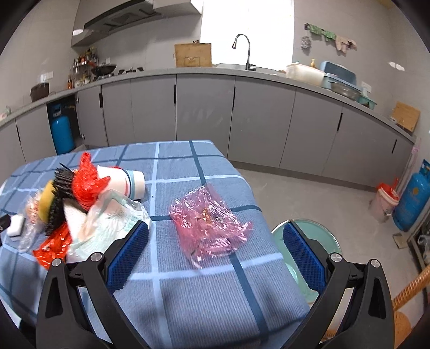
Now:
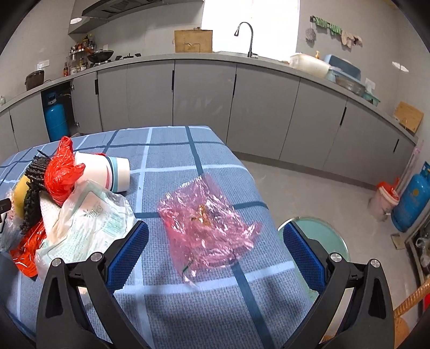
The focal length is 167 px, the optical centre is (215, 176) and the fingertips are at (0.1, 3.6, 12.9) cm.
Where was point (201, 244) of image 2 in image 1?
[205, 238]
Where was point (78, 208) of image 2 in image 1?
[103, 212]
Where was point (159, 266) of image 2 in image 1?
[171, 257]
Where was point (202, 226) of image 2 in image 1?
[205, 224]
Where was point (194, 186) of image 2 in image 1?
[198, 194]
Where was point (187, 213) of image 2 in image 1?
[194, 215]
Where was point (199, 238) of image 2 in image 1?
[203, 234]
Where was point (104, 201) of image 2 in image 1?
[125, 207]
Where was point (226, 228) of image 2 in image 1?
[225, 227]
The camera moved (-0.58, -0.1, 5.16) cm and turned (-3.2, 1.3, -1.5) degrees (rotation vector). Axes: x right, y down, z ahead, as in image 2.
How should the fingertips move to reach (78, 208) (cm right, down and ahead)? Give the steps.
Same point in image 1: (103, 212)
Lens distortion: too large to triangulate
Depth ≈ 14.2 cm
Right of the camera ≈ -16.0 cm
Down from the camera ≈ 3.7 cm
From the fingertips = (right, down, depth) - fingertips = (-16.0, 3.7, 14.2) - (0.1, 3.6, 12.9) = (-16.1, 0.1, 1.3) cm
If I closed now, would that point be between the fingertips? no
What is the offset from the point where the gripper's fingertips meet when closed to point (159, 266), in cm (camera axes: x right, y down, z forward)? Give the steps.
Same point in image 1: (171, 257)
Lens distortion: too large to triangulate
Depth ≈ 15.3 cm
Right of the camera ≈ -6.0 cm
Down from the camera ≈ 9.7 cm
From the fingertips = (right, down, depth) - fingertips = (-6.0, 9.7, 15.3) - (0.1, 3.6, 12.9) = (-6.1, 6.1, 2.4) cm
If I closed now, would that point be between the fingertips? no
